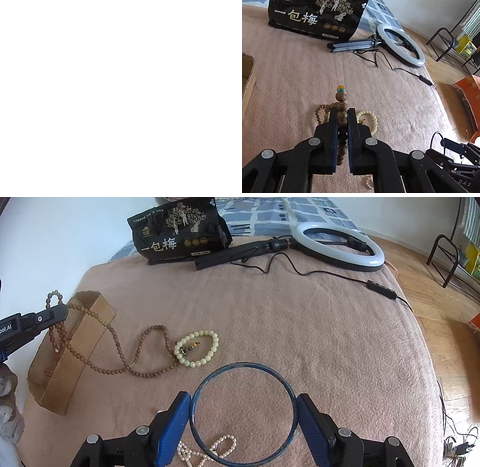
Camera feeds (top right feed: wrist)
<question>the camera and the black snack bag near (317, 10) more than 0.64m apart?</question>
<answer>Nope</answer>
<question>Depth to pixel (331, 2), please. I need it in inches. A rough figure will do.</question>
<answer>12in</answer>
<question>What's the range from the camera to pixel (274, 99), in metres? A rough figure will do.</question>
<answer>0.24m</answer>
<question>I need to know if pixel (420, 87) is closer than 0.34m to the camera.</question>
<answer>Nope</answer>
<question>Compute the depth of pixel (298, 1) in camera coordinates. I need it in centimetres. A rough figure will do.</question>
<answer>28cm</answer>
